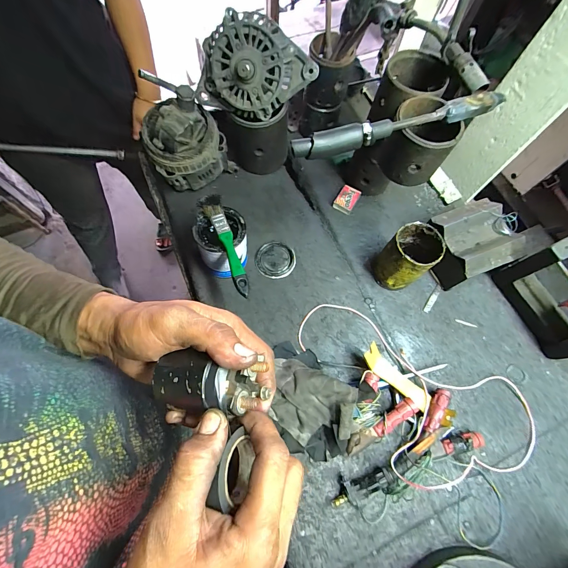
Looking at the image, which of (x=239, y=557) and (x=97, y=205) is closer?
(x=239, y=557)

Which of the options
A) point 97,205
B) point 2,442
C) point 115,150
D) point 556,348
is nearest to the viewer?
point 2,442

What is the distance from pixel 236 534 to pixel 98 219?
1.171 m

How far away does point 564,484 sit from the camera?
18.23 inches

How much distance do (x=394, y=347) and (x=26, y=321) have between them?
497mm

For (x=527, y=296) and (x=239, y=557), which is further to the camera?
(x=527, y=296)

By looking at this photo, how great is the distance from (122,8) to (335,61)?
1.648ft

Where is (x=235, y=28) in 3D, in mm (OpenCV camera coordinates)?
(-69, -368, 434)

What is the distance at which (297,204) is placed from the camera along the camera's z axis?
2.028ft

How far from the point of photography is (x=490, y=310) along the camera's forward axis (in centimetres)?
55.0

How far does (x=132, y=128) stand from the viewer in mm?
797

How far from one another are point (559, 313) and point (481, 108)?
1.200 feet

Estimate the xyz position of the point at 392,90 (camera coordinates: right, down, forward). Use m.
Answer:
(0.154, -0.274, 0.425)

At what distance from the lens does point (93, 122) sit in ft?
2.504

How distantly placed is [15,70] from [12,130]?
0.458 ft

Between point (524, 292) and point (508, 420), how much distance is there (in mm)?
217

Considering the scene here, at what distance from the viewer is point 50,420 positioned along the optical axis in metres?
0.215

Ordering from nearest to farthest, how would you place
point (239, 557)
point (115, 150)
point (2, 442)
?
1. point (239, 557)
2. point (2, 442)
3. point (115, 150)

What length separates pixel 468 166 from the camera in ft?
2.398

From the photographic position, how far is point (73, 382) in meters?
0.242

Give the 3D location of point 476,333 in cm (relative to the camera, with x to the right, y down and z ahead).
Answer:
(34.2, 8.9, 53.4)

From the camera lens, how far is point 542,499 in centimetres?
45.3

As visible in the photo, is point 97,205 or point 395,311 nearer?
point 395,311
